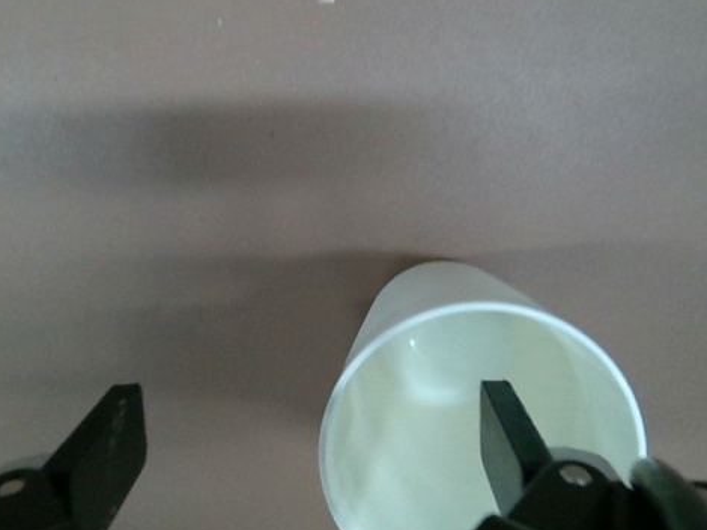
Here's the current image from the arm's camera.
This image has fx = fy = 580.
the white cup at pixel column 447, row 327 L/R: right
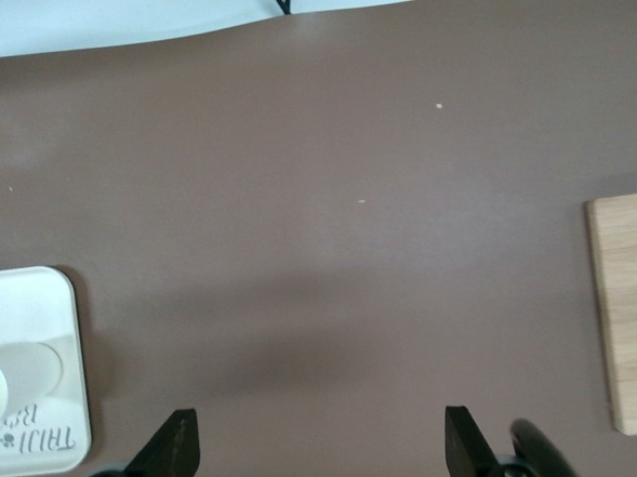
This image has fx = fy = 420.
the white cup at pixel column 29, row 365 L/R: left
